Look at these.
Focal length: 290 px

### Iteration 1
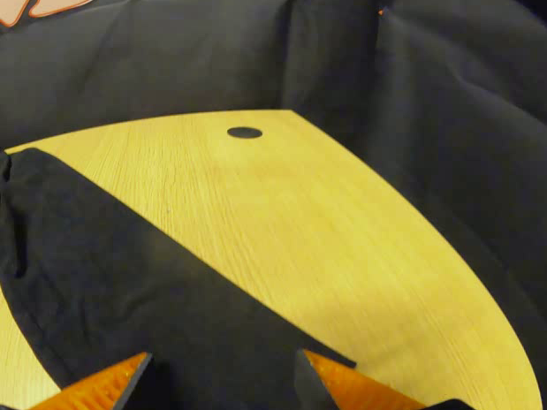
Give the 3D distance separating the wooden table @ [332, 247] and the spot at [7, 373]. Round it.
11 in

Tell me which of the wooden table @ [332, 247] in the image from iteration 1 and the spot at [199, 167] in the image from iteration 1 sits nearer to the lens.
the wooden table @ [332, 247] in the image from iteration 1


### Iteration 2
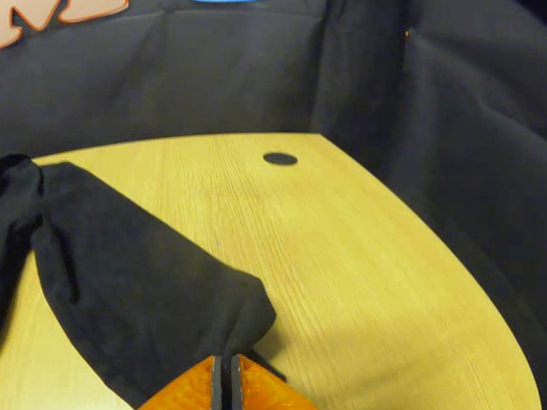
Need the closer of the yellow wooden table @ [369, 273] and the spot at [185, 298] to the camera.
the spot at [185, 298]

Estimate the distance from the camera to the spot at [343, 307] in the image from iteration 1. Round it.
7 in

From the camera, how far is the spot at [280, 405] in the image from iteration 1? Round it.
5 in

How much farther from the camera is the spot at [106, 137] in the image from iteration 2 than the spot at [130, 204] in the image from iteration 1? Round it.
11 in

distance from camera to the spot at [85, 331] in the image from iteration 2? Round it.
6 in

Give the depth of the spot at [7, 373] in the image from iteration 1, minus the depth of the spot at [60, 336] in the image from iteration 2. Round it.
-2 in

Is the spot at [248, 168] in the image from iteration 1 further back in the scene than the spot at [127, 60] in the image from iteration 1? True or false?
false

